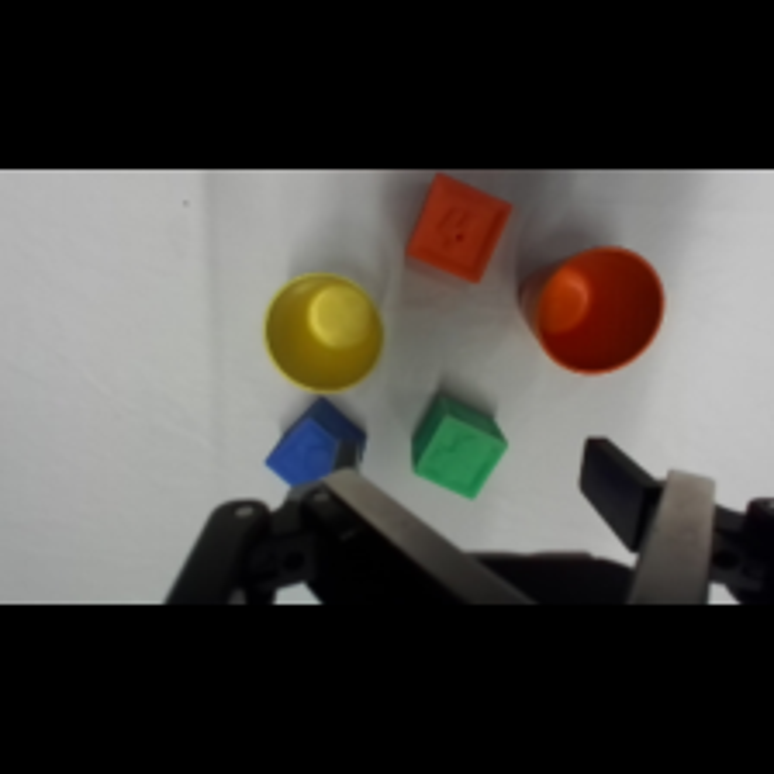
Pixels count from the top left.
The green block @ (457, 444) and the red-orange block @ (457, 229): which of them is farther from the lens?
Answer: The green block
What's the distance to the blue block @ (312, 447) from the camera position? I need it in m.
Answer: Approximately 0.327 meters
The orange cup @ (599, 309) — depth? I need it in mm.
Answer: Approximately 323 millimeters
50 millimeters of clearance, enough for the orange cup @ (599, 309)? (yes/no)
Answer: No
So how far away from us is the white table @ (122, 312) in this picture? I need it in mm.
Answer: Approximately 349 millimeters
